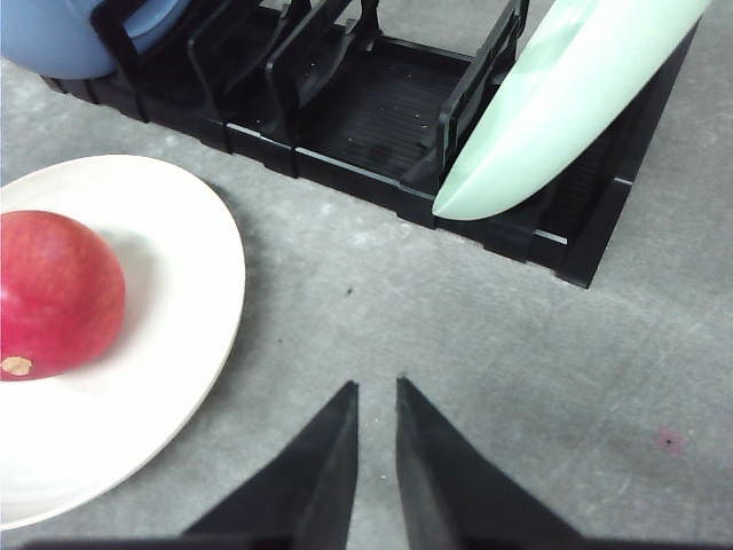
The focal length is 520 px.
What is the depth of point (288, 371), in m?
0.254
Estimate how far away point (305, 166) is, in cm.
30.2
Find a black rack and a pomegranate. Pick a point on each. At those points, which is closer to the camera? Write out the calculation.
Black rack: at (360, 111), depth ≈ 32.4 cm
Pomegranate: at (62, 289), depth ≈ 22.2 cm
Depths: 22.2 < 32.4
Closer to the camera: pomegranate
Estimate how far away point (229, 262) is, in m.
0.275
